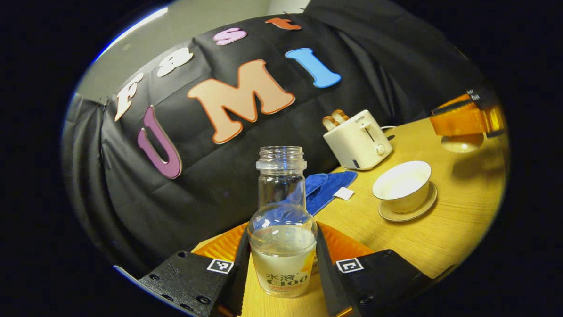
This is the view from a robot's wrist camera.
[request] Please verify whether the lens is less than 300 mm from the spot at pixel [221, 232]. Yes or no?
[reply] No
[request] The spot at pixel [224, 51] is how far from the camera?
[reply] 501 mm
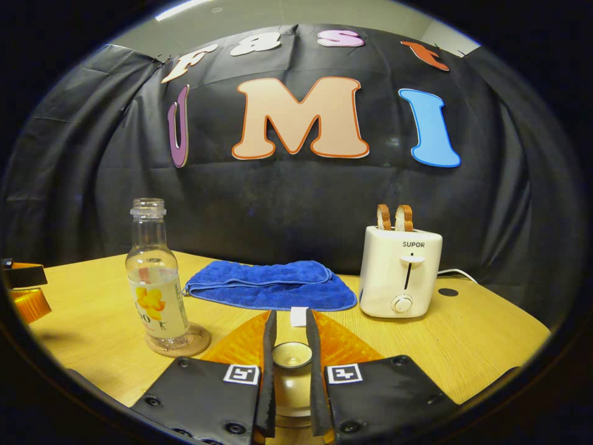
[request] Please verify whether the lens is less than 300 mm from the spot at pixel [357, 84]. Yes or no?
[reply] No
[request] The spot at pixel [407, 290] is how far from the camera?
[reply] 266 mm
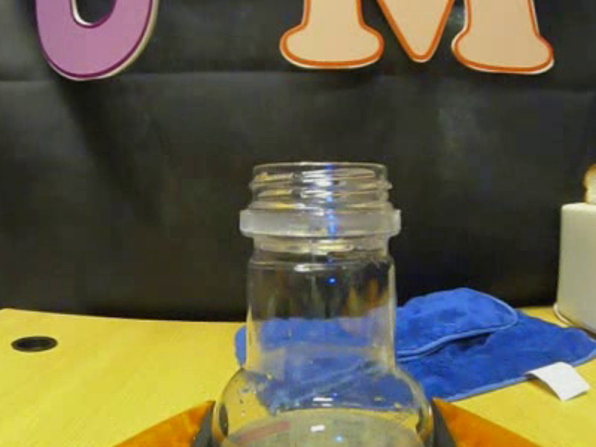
[request] Please verify whether the lens is less than 200 mm from the spot at pixel [331, 140]. Yes or no?
[reply] No
[request] The spot at pixel [52, 103] is how far from the camera?
[reply] 509 mm
